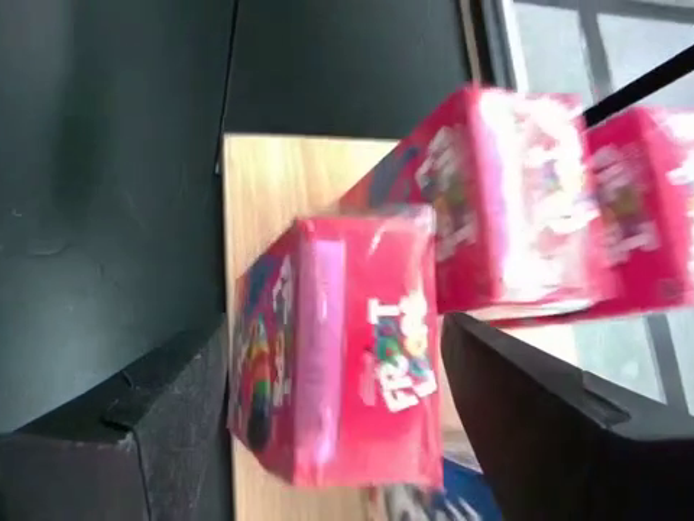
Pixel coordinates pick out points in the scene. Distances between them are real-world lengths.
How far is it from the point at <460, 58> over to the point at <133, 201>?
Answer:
26 cm
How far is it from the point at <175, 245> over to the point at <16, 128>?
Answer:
11 cm
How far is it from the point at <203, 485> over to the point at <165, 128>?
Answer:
21 cm
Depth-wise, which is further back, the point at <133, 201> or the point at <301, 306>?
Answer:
the point at <133, 201>
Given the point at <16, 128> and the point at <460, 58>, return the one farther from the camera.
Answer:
the point at <460, 58>
